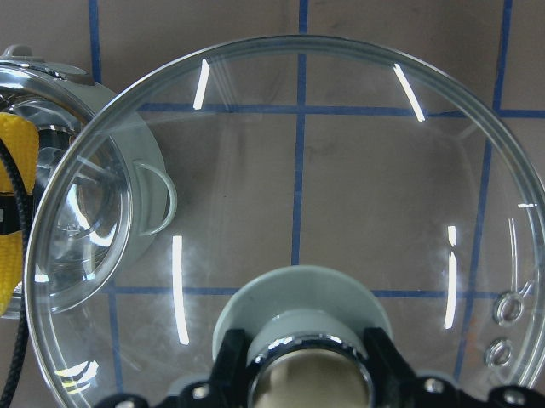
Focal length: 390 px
- farther one between the spot at pixel <325, 270> and the spot at pixel <320, 14>: spot at pixel <320, 14>
- dist the spot at pixel <320, 14> to the spot at pixel <243, 225> (millimeters): 270
- estimated 3D distance, the spot at pixel <140, 240> to the spot at pixel <325, 270> (millimeters): 307
- true distance the spot at pixel <123, 155> to the spot at pixel <174, 75> (millimeters): 188
- sensor-to-spot at pixel <123, 155> distance (millimeters): 330
- the spot at pixel <140, 240> camera depth (millimeters): 413
